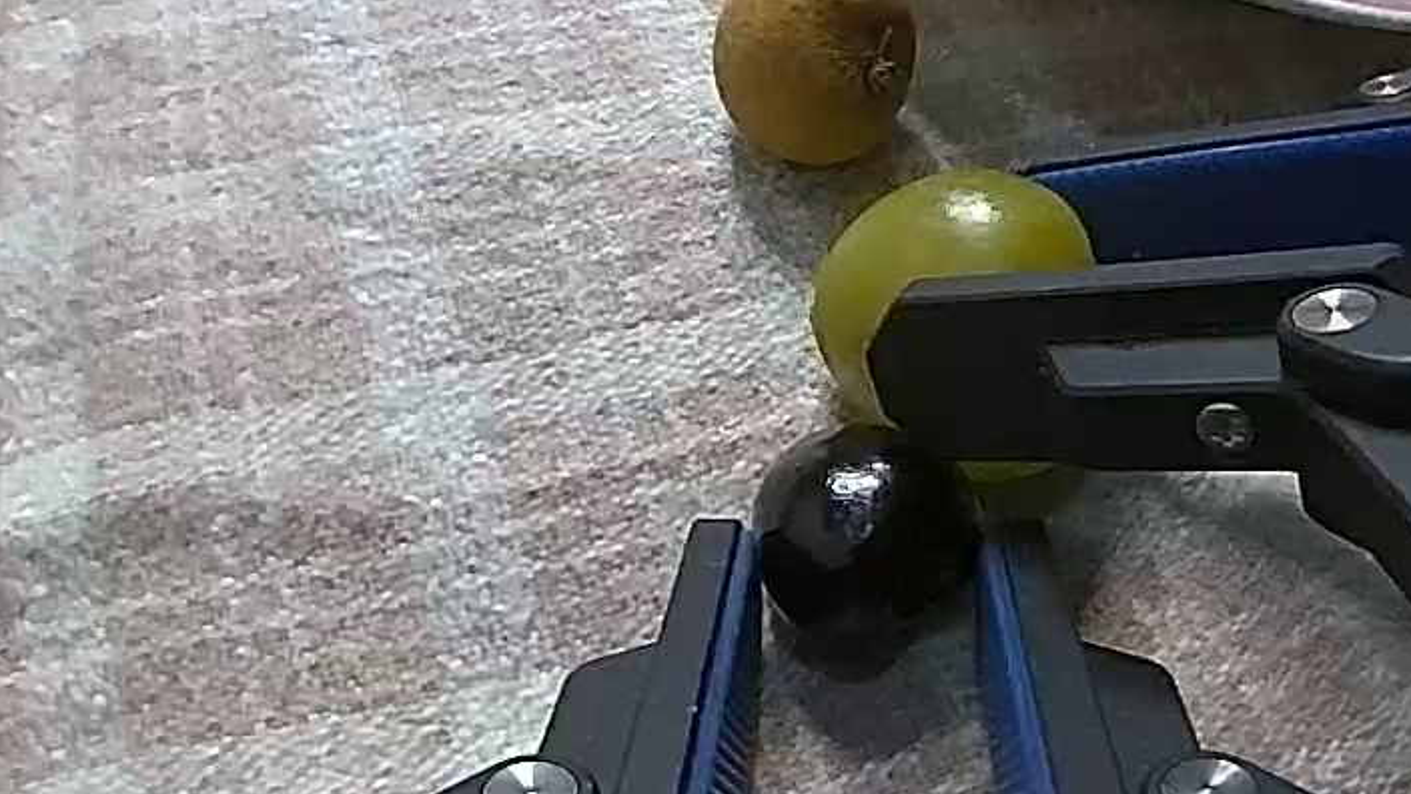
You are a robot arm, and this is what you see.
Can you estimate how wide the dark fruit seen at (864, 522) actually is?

2.2 cm

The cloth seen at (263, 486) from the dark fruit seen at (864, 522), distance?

6.8 cm

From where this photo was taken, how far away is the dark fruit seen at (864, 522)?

12.0 cm

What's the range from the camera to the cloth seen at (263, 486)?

12.5 cm

